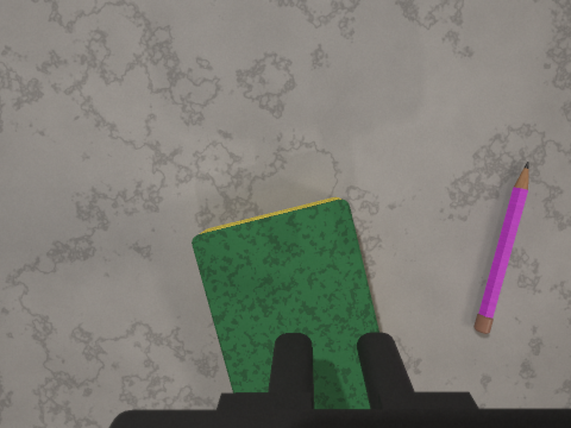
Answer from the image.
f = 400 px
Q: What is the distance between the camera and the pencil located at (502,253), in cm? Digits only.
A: 19.4
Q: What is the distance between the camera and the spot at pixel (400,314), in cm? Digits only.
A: 20.4
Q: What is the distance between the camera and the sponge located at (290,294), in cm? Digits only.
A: 17.7
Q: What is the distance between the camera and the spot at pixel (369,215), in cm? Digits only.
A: 20.0
